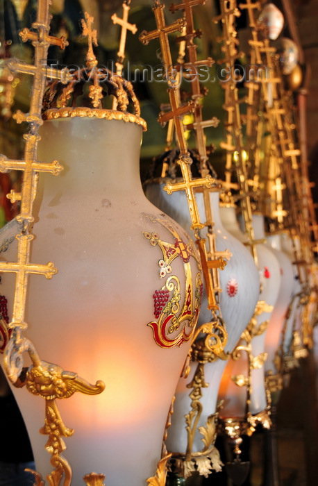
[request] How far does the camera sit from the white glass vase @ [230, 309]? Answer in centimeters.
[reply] Its depth is about 158.9 cm.
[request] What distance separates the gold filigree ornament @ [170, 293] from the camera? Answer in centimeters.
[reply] Roughly 119.1 cm.
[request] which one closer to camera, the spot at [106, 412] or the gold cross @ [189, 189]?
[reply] It's the spot at [106, 412].
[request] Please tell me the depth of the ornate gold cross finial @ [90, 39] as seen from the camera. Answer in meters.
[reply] It's about 1.288 m away.
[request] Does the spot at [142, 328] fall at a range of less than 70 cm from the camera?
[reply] No
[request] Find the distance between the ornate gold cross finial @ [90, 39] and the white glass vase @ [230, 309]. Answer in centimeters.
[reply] I get 56.5 cm.
